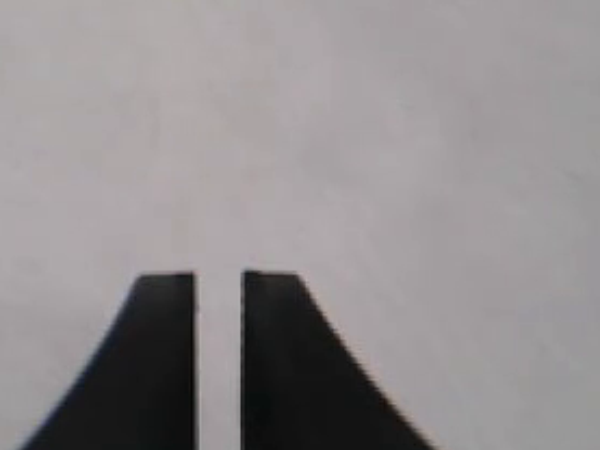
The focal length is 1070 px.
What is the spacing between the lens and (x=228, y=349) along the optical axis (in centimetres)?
20.6

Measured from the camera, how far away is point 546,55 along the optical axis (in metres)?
0.27

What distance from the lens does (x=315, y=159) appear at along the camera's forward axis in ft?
0.77

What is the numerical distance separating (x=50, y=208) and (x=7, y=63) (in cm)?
3.8

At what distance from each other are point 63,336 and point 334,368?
0.11 metres

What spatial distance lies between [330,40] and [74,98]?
65 millimetres

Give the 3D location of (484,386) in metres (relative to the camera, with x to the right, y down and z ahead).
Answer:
(0.035, 0.030, 0.216)

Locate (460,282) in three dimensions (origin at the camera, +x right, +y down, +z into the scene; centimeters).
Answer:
(3.2, 1.1, 22.7)

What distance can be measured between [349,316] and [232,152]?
43 mm

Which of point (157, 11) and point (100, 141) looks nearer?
point (100, 141)

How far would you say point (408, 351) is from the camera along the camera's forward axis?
21.5cm

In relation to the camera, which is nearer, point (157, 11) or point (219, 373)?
point (219, 373)

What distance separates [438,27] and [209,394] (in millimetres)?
115

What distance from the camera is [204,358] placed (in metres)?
0.20

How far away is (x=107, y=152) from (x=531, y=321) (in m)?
0.09

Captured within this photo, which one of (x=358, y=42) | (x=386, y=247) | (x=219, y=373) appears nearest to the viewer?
(x=219, y=373)

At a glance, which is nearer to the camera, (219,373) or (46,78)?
(219,373)

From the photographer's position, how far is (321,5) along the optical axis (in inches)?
10.20

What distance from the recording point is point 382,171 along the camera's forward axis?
237 mm

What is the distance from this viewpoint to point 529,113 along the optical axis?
0.26 m

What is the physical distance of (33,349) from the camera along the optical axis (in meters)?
0.20

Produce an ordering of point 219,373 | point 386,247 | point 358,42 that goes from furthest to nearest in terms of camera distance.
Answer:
1. point 358,42
2. point 386,247
3. point 219,373

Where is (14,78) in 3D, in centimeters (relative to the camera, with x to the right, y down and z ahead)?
(-6.2, -3.1, 22.5)
